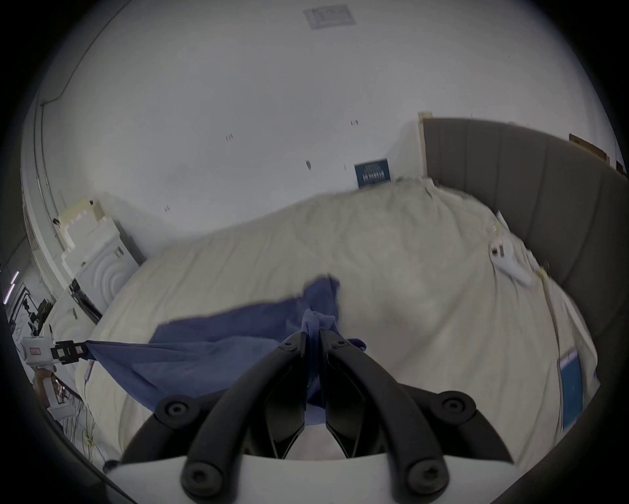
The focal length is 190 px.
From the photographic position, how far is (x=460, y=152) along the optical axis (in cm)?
44.6

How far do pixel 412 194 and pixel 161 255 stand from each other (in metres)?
1.50

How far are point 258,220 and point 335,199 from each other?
0.40 metres

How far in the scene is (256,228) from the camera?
0.82 meters

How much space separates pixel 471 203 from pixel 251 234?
0.83 metres

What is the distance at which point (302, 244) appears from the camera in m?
0.58

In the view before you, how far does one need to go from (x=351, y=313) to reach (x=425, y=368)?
167 mm

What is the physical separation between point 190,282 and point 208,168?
627 mm

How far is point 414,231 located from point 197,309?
0.66m

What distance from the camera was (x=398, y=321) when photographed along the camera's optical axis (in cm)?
28.6

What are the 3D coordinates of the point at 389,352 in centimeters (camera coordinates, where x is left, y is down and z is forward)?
(-11.6, 15.7, 25.1)

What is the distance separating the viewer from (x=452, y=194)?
0.51 m

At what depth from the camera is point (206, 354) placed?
0.995 ft

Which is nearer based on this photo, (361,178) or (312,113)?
(312,113)

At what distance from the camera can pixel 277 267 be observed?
51.7 cm

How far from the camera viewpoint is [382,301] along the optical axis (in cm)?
32.9

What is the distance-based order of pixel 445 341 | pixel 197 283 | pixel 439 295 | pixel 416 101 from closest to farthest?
pixel 445 341 → pixel 439 295 → pixel 197 283 → pixel 416 101

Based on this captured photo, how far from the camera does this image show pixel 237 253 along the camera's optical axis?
66.9cm

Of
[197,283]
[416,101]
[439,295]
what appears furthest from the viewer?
[416,101]

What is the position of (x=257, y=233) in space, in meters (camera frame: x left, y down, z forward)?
(0.242, -0.081, 0.764)

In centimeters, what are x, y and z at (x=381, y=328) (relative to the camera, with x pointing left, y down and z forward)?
(-11.3, 13.0, 28.9)

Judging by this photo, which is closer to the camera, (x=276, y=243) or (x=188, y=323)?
(x=188, y=323)

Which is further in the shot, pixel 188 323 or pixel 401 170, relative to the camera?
pixel 401 170
